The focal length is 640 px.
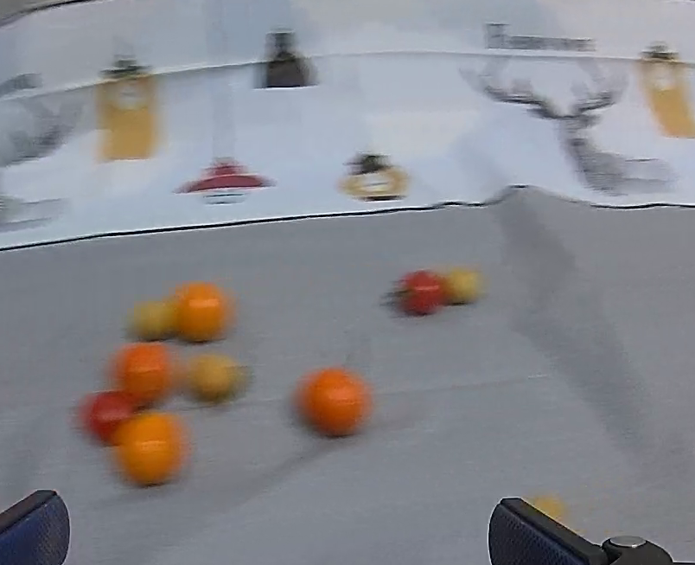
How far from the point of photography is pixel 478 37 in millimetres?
670

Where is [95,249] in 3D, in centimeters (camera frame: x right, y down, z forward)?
(-20.4, -3.0, 50.1)

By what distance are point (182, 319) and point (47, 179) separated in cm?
28.7

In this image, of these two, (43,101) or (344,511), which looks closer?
(344,511)

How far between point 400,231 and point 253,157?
0.582ft

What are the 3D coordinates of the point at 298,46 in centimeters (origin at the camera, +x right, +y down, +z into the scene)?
(-4.7, -24.9, 64.8)

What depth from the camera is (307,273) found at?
47.1 centimetres

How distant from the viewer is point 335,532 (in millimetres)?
295

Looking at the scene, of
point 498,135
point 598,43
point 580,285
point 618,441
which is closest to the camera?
point 618,441

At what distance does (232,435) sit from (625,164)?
1.576 feet

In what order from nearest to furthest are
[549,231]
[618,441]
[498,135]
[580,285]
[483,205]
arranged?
[618,441], [580,285], [549,231], [483,205], [498,135]

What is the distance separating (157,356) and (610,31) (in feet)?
2.040

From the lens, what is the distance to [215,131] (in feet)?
2.050

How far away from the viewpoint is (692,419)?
1.138ft

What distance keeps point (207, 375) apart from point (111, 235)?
0.214 meters

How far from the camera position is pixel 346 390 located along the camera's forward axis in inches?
13.38

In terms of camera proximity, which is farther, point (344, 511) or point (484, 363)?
point (484, 363)

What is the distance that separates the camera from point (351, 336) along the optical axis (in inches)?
16.39

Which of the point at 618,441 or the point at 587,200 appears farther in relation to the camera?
the point at 587,200

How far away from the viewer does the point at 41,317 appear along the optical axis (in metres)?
0.430

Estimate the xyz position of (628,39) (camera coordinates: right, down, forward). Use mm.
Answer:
(333, -290, 674)

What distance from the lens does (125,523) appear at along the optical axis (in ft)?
0.962

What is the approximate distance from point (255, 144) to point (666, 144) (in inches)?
17.38
